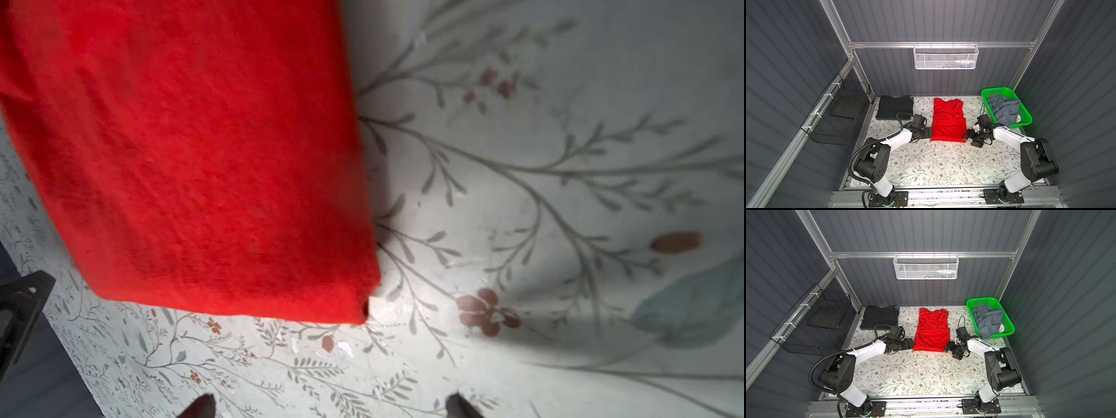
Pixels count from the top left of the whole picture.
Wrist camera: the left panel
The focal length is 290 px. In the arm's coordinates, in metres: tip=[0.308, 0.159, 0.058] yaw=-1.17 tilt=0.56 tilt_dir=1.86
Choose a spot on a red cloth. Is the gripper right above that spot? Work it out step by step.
Red cloth: at (192, 151)
Going straight down, the gripper lands at: (383, 330)
Error right in the image ≈ -0.079 m
Error up in the image ≈ 0.069 m
Image right, in the arm's axes = (cos(yaw), sin(yaw)) = (cos(-1.17), sin(-1.17)) = (0.390, -0.921)
Image up, in the arm's axes = (-sin(yaw), cos(yaw)) = (0.921, 0.390)
Move = error right × image right + error up × image up = -0.079 × (0.390, -0.921) + 0.069 × (0.921, 0.390) = (0.033, 0.100) m
Target = tip + move = (0.308, 0.159) + (0.033, 0.100) = (0.341, 0.259) m
Length of the move = √(0.033² + 0.100²) = 0.105 m
Lined up (within 0.02 m)? 0.105 ≥ 0.02, so no
